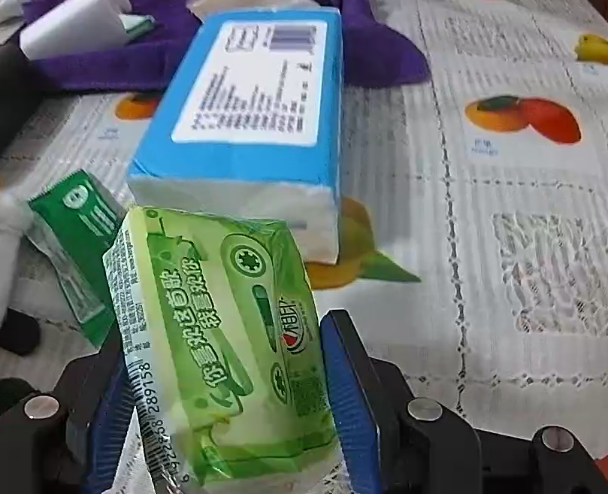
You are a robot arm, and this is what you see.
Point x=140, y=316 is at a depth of 95 mm.
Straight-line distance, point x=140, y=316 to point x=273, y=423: 37 mm.
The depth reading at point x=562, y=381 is 175 mm.
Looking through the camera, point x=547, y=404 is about 170 mm away.
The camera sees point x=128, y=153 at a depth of 281 mm.
